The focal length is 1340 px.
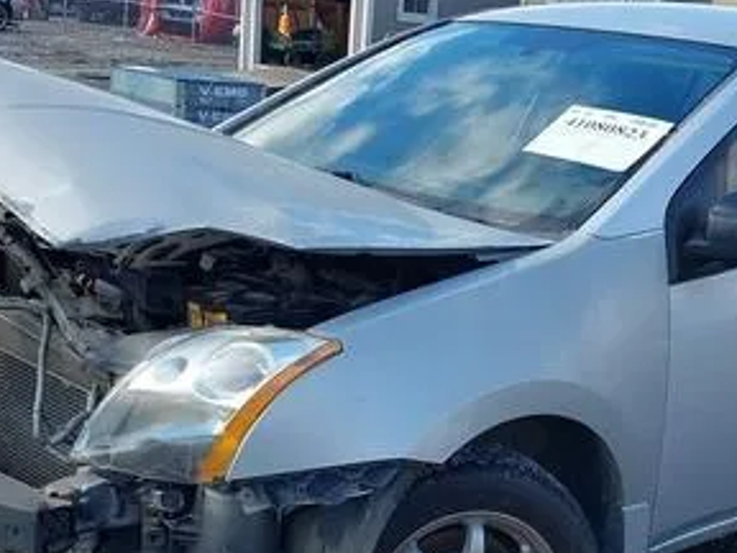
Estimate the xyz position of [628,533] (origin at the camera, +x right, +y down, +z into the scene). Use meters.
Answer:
(0.68, 0.67, 3.44)

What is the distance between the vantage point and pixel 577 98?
3920 mm

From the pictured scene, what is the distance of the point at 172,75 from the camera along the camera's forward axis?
1061cm

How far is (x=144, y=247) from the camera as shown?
2960 millimetres

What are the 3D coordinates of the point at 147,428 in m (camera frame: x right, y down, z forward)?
(-0.46, 0.32, 2.83)

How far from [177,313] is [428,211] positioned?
74 centimetres

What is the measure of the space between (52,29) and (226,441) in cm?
3431

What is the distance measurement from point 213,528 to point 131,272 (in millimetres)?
659

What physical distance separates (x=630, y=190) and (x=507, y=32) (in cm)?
116

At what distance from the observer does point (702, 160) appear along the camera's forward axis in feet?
11.7

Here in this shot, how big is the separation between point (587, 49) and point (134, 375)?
1916 mm

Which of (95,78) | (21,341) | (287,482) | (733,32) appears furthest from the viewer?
(95,78)

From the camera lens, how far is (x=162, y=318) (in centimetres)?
320

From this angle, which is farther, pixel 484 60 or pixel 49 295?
pixel 484 60

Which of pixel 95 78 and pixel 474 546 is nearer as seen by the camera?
pixel 474 546

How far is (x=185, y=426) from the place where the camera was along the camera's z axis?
9.20 ft

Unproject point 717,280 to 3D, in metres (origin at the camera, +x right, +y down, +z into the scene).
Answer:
(0.93, 0.01, 3.52)

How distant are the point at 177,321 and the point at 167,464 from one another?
0.49 meters

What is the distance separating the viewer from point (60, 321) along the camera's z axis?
323cm

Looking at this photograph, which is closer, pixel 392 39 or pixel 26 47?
pixel 392 39

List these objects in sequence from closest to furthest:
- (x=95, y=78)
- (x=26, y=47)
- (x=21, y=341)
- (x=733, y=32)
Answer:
(x=21, y=341) < (x=733, y=32) < (x=95, y=78) < (x=26, y=47)

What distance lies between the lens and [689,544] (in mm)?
3689

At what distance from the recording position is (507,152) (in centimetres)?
383
